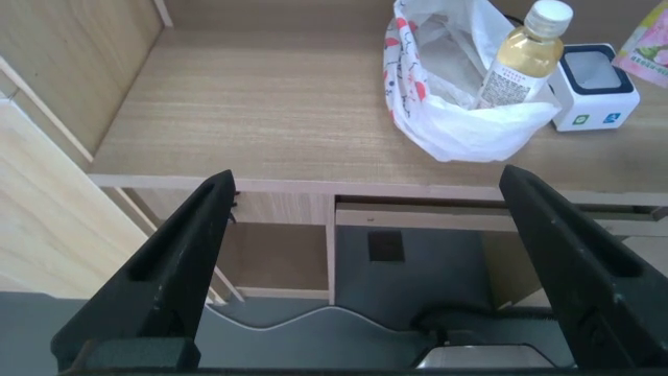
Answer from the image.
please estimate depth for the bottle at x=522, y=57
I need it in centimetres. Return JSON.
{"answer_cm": 34.1}
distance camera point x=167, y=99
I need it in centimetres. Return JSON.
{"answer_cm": 47.9}
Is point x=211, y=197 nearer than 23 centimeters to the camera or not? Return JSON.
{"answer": true}
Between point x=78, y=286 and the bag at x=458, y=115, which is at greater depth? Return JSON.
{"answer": "point x=78, y=286"}
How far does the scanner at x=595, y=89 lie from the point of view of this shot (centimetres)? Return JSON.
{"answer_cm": 42.9}
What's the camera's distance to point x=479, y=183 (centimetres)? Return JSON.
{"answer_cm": 41.1}
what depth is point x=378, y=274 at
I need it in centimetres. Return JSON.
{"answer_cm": 105.0}
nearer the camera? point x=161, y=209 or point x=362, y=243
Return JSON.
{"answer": "point x=161, y=209"}
